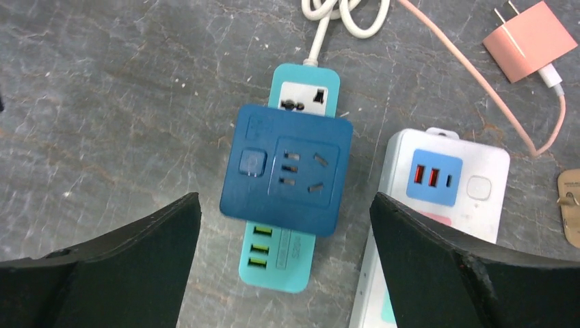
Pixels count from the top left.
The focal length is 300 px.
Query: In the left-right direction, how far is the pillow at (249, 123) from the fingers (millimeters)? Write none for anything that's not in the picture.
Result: none
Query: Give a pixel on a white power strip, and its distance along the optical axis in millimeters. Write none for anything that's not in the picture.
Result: (444, 184), 200 millimeters
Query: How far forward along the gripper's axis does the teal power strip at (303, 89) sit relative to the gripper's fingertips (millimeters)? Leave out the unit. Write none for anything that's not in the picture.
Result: 94
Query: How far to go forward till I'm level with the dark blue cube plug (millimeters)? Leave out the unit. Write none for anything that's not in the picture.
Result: 9
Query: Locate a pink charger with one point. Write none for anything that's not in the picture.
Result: (530, 41)
